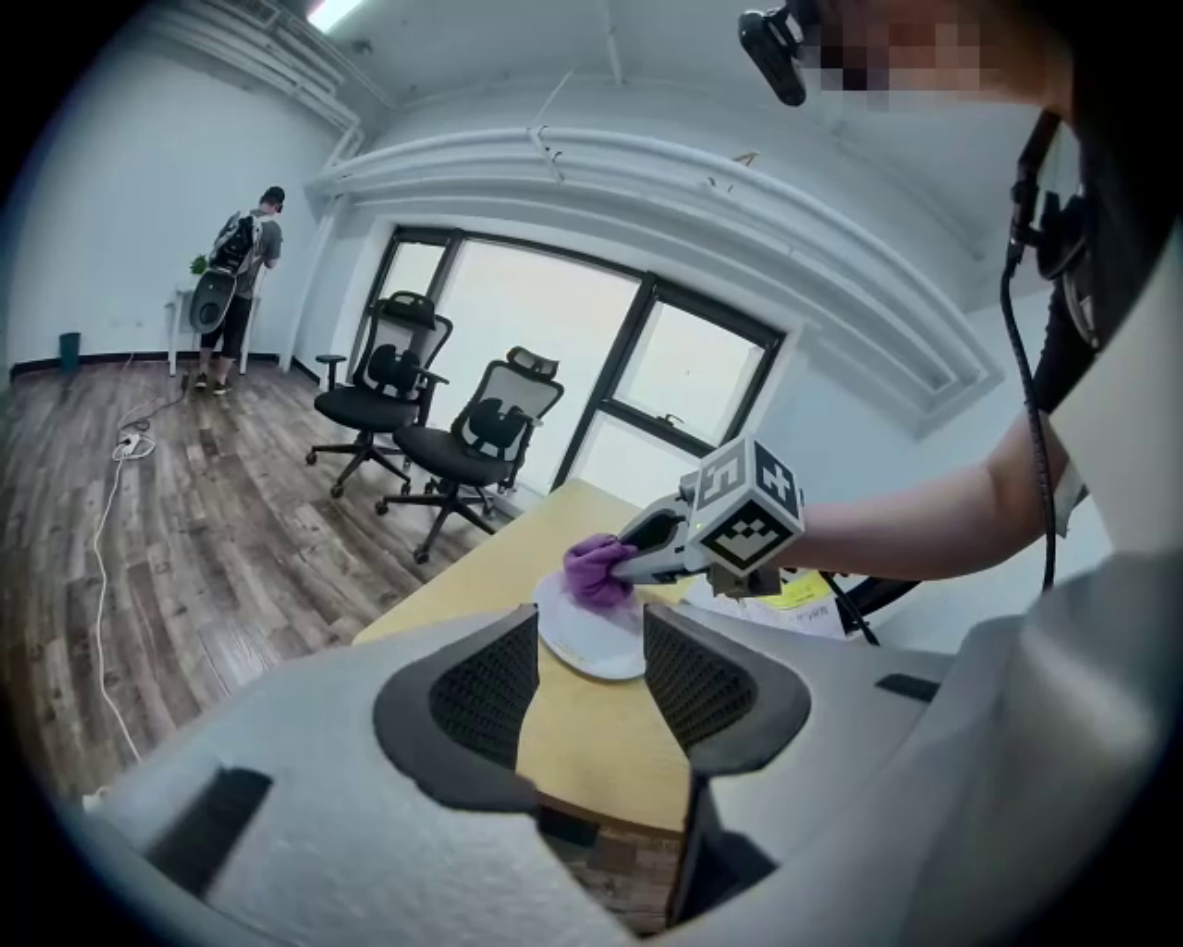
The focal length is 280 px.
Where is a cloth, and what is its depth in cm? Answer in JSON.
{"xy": [588, 561], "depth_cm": 29.4}
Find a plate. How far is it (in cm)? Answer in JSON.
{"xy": [601, 642], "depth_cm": 26.8}
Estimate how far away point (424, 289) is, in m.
2.00
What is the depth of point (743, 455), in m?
0.20
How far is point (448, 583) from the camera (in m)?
0.26
